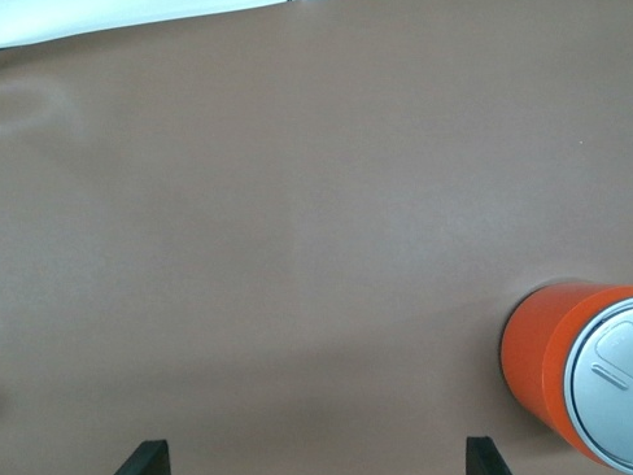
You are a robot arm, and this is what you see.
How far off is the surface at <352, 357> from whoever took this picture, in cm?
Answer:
65.3 cm
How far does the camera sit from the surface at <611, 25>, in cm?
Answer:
63.4 cm
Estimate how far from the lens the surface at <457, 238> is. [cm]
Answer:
64.4 cm
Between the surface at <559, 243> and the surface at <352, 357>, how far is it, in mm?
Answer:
308 mm
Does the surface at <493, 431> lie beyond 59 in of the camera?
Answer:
no
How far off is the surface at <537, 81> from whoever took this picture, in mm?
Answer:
643 mm
